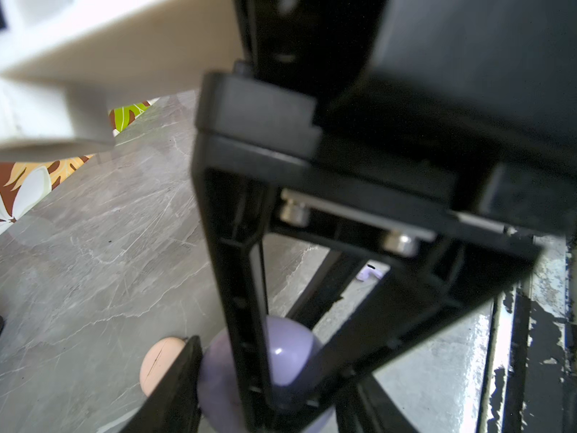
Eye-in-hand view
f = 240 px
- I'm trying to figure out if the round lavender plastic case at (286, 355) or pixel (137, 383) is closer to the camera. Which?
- The round lavender plastic case at (286, 355)
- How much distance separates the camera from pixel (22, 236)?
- Approx. 393 millimetres
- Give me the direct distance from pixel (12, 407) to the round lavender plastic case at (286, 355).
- Approx. 373 millimetres
